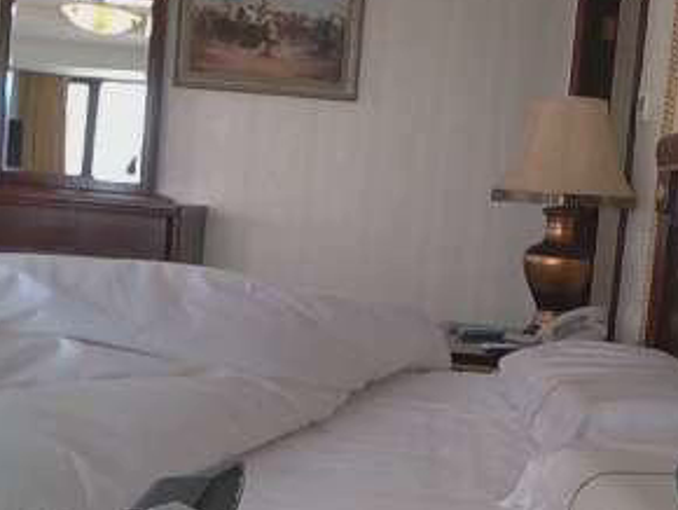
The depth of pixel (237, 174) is 4.00m.
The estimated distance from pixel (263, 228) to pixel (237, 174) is 0.26m.
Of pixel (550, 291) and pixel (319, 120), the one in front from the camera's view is pixel (550, 291).
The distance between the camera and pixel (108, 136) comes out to 4.01m.
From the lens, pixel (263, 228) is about 4.01m away.
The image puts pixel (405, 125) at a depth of 3.95m.
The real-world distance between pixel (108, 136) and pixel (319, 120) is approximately 0.90m.
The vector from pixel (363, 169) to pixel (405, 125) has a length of 0.26m.
